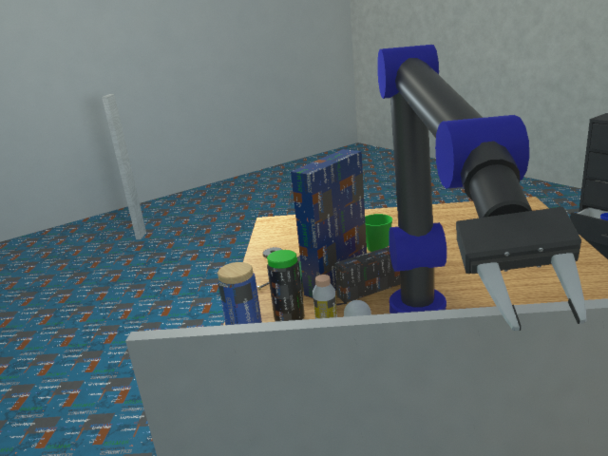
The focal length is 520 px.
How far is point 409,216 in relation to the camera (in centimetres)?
99.6

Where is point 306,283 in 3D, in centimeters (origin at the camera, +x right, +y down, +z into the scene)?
(0.6, 12.8, 119.3)

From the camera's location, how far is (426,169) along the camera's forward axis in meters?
0.981

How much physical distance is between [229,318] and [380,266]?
1.177 feet

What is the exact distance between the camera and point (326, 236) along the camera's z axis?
114.9cm

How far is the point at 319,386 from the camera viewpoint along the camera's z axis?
67.6cm

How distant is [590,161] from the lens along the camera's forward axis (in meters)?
2.356

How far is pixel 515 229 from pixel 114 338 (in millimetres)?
2071

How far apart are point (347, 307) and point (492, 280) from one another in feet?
1.841

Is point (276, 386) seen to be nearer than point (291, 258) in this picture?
Yes

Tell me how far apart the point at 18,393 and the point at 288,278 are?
1491 millimetres

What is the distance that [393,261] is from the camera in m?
1.044

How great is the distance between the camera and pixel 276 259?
105.4 cm

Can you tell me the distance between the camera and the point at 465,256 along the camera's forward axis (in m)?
0.541

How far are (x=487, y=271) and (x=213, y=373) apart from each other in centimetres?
36.9

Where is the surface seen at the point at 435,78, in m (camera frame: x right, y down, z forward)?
(0.215, -0.244, 0.838)

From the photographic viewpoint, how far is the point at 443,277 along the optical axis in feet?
4.024

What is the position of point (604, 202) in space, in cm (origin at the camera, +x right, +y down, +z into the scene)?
(139.9, -11.7, 235.9)

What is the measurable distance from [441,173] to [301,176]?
16.36 inches
